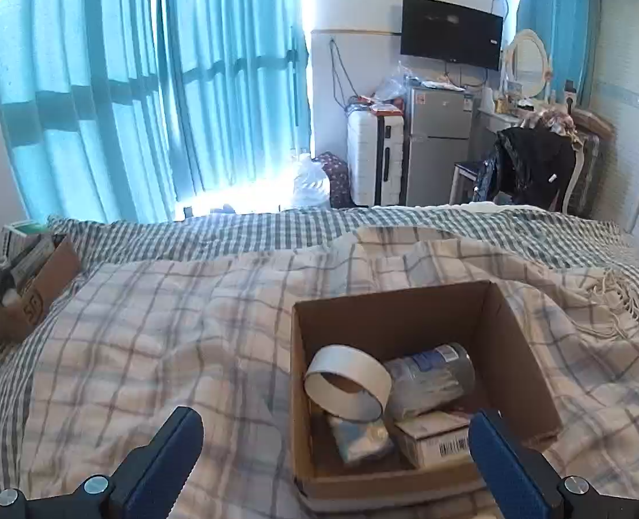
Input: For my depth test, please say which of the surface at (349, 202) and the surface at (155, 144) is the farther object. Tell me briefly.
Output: The surface at (349, 202) is the more distant one.
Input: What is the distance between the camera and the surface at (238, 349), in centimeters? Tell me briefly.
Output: Depth: 39.6cm.
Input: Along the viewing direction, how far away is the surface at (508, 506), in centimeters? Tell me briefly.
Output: Around 6.5cm.
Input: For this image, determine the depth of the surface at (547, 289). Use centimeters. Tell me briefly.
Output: 45.0cm from the camera.
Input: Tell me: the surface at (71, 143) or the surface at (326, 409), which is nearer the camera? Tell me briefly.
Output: The surface at (326, 409) is in front.
